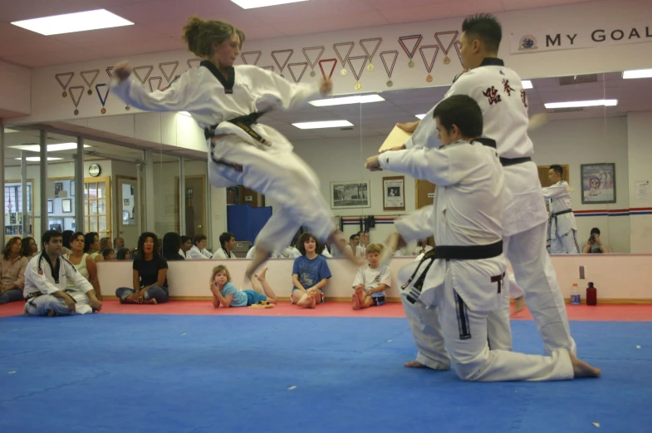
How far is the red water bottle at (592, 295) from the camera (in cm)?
728.5
